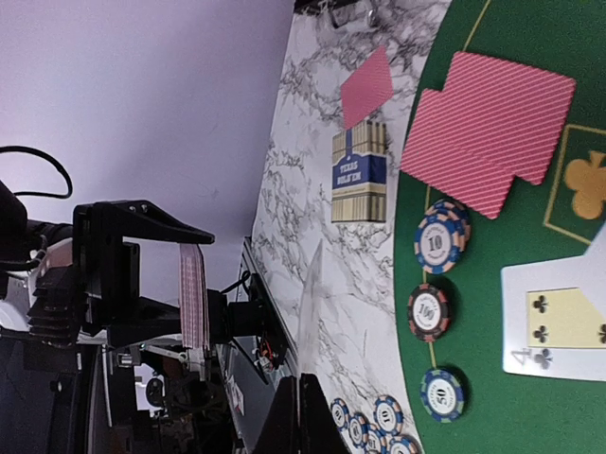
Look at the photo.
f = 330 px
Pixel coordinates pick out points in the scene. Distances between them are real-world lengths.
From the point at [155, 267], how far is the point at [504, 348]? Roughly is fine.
About 71 cm
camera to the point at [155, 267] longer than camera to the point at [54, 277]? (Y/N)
Y
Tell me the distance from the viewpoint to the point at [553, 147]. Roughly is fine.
About 13 cm
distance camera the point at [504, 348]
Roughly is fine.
About 16 cm
